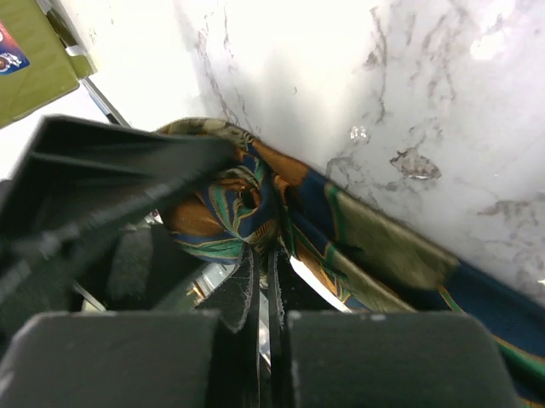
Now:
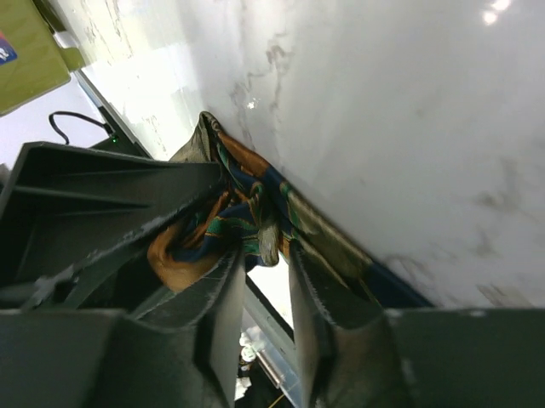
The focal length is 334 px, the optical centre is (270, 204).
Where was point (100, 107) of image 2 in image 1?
[107, 114]
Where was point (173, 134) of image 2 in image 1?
[165, 117]
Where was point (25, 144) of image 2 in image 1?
moved
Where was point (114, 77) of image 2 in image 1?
[115, 75]
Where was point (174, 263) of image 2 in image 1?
moved
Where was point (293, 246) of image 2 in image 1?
moved
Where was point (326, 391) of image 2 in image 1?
on the gripper
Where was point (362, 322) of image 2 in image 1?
on the gripper
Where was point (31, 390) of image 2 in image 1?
on the gripper
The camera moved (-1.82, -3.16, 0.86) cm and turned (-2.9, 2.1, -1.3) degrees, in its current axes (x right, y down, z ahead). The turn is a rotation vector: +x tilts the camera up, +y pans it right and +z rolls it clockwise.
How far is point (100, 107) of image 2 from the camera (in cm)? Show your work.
Same point in image 1: (107, 114)
Lens distortion: small
With the camera's turn undone = (107, 114) rotated by (2.9, -2.1, 1.3) degrees = (91, 90)
Parallax in y = 90 - 107 = -17 px
Pixels from centre = 90 - 204 = -114 px
Depth = (focal length * move down - pixels from centre * move ahead) / parallax = (334 * (-3.16) - (-114) * 0.86) / (-17) = (-1055.44 - (-98.04)) / (-17) = -957.4 / (-17) = 56.3 cm
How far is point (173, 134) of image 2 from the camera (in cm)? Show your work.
Same point in image 1: (165, 117)
Lens distortion: small
With the camera's turn undone = (165, 117) rotated by (2.9, -2.1, 1.3) degrees = (152, 95)
Parallax in y = 95 - 134 = -39 px
Pixels from centre = 95 - 204 = -109 px
Depth = (focal length * move down - pixels from centre * move ahead) / parallax = (334 * (-3.16) - (-109) * 0.86) / (-39) = (-1055.44 - (-93.74)) / (-39) = -961.7 / (-39) = 24.7 cm
